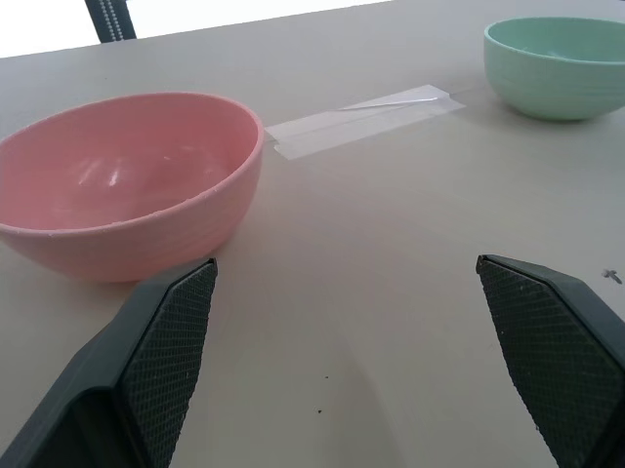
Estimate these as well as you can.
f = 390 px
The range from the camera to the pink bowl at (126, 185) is 25.0 cm.
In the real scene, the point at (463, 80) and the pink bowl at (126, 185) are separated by 35.4 cm, point to point.
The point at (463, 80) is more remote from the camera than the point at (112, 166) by 16.3 cm.
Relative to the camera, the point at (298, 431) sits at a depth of 14.8 cm.
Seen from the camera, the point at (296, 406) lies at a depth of 15.6 cm.
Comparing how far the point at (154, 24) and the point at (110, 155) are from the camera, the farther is the point at (154, 24).
